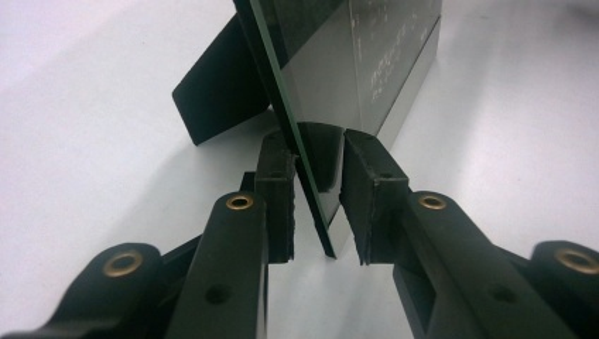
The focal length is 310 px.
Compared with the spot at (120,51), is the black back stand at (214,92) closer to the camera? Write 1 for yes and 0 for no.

1

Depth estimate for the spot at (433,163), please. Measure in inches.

That's 6.4 in.

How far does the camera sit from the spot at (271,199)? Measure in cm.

It's roughly 7.8 cm from the lens.

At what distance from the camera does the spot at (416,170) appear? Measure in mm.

I'd say 161 mm.

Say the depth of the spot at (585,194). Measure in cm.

Approximately 15.2 cm.

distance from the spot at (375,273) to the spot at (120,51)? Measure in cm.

Looks like 22.2 cm.

